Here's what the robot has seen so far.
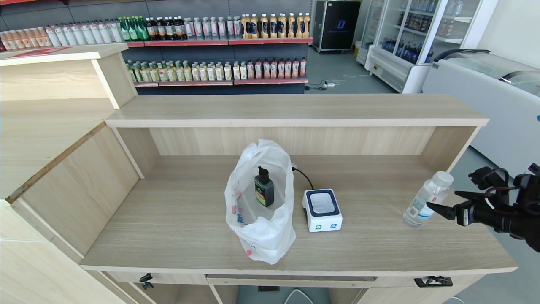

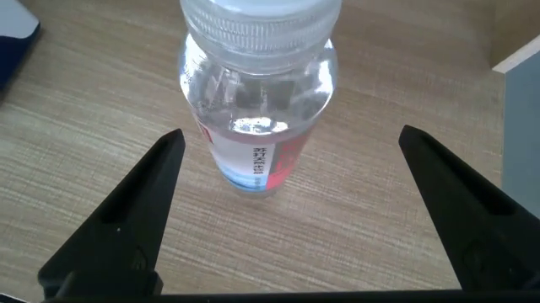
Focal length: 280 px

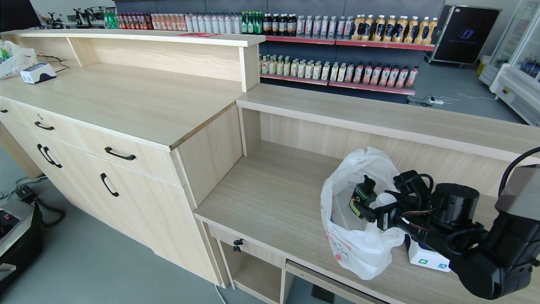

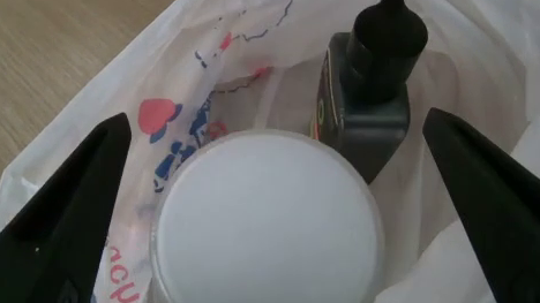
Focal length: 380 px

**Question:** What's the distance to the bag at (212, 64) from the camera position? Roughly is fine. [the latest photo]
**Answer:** approximately 24cm

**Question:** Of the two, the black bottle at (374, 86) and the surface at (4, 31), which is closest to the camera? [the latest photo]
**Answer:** the black bottle at (374, 86)

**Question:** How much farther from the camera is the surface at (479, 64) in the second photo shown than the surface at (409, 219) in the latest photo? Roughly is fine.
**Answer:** 7cm

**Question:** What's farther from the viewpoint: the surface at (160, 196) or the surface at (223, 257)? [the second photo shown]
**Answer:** the surface at (223, 257)

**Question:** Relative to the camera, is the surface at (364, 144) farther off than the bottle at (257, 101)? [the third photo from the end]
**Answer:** yes

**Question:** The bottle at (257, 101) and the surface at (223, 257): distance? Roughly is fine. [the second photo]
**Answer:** approximately 18cm

